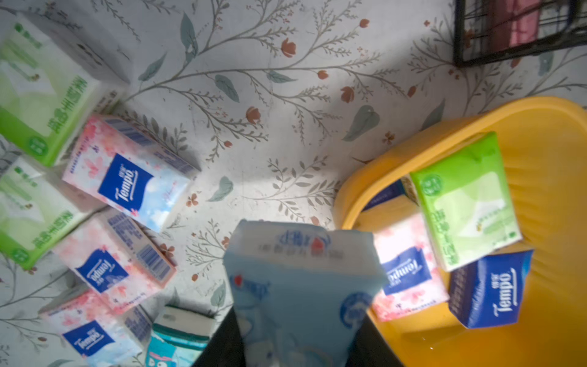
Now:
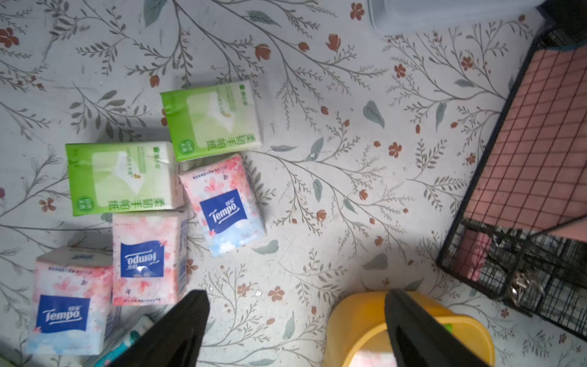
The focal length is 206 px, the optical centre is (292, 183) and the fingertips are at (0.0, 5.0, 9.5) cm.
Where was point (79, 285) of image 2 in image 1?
[78, 315]
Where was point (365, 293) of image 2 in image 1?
[362, 168]
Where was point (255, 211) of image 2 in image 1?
[158, 162]
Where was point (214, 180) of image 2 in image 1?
[89, 160]
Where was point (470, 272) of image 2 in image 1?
[514, 36]
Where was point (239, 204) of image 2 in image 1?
[132, 167]
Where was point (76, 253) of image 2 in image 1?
[69, 291]
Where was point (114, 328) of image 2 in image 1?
[148, 326]
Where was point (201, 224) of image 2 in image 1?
[121, 210]
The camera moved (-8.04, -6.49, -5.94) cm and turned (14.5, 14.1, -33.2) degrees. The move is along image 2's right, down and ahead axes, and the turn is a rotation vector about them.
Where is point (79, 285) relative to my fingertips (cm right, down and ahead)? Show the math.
Same point in image 1: (78, 315)
Lens distortion: small
With the camera's turn undone = (78, 315) rotated by (-14.5, -14.1, 33.2) degrees = (-225, 217)
Parallax in x = -225 − 79 = -304 px
Pixels from centre = -225 − 292 = -517 px
Depth = (focal length × move right − pixels from centre × move ahead) / parallax = (206 × (-8.04) − (-517) × (-5.94)) / (-304) = (-1656.24 − 3070.98) / (-304) = -4727.22 / (-304) = 15.6 cm
Right of the camera ≈ -16.3 cm
Down from the camera ≈ 7.2 cm
From the fingertips = (right, down, depth) − fingertips = (-16.3, 7.2, 15.6) − (0.0, 5.0, 9.5) = (-16.3, 2.2, 6.1) cm
If I closed now, would that point be between the fingertips? no
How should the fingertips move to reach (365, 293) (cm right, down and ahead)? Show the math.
Same point in image 1: (362, 168)
Lens distortion: small
With the camera's turn undone = (362, 168) rotated by (-14.5, -14.1, 33.2) degrees = (295, 244)
Parallax in x = 295 − 365 = -70 px
Pixels from centre = 295 − 292 = 3 px
Depth = (focal length × move right − pixels from centre × move ahead) / parallax = (206 × (-8.04) − 3 × (-5.94)) / (-70) = (-1656.24 − (-17.82)) / (-70) = -1638.42 / (-70) = 23.4 cm
Right of the camera ≈ 8.3 cm
Down from the camera ≈ 11.7 cm
From the fingertips = (right, down, depth) − fingertips = (8.3, 11.7, 23.4) − (0.0, 5.0, 9.5) = (8.3, 6.7, 13.9) cm
If I closed now, would that point be between the fingertips? no
